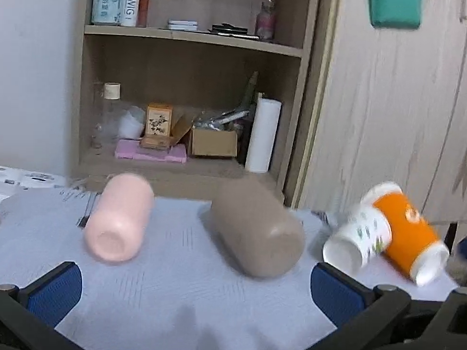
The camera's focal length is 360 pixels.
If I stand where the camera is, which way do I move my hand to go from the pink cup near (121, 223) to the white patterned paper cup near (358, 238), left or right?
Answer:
Right
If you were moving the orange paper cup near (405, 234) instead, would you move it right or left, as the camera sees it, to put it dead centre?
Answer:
Left
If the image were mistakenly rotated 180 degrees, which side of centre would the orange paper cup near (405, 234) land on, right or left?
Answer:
Left
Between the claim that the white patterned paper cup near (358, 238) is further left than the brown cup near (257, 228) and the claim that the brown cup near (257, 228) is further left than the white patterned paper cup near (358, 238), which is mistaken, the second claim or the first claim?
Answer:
The first claim
